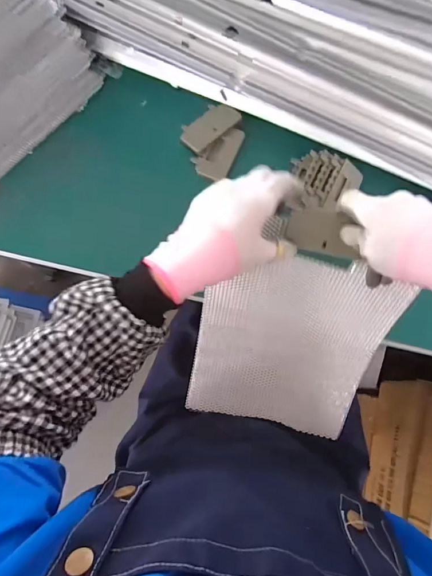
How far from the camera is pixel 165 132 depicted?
692 mm

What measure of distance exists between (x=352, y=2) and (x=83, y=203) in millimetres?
516

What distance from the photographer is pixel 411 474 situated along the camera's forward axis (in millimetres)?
668

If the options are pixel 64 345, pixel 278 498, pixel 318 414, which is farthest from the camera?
pixel 318 414

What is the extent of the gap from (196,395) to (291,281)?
9.33 inches

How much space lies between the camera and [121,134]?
0.67 meters

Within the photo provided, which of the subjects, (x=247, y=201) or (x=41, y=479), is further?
(x=247, y=201)

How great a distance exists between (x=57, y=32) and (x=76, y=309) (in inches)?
15.00

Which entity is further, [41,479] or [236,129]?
[236,129]

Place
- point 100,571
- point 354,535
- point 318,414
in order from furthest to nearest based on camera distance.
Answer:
point 318,414 > point 354,535 > point 100,571

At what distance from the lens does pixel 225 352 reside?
0.54m

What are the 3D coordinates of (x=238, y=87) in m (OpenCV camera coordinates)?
(0.035, -0.258, 0.517)

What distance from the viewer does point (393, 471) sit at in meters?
0.73

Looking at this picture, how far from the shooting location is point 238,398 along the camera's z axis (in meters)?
0.55

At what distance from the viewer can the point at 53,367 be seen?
0.32 meters

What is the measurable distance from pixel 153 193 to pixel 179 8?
306 mm

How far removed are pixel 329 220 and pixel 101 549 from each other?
348 mm

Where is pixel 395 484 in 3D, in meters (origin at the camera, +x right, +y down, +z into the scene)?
(0.416, 0.455, 0.712)

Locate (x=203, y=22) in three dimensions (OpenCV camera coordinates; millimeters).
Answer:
(-9, -333, 521)

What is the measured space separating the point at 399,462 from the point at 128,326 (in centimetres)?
74.5

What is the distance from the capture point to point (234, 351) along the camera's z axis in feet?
1.76

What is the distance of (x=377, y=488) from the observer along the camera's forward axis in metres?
0.78

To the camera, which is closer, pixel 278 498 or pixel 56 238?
pixel 278 498
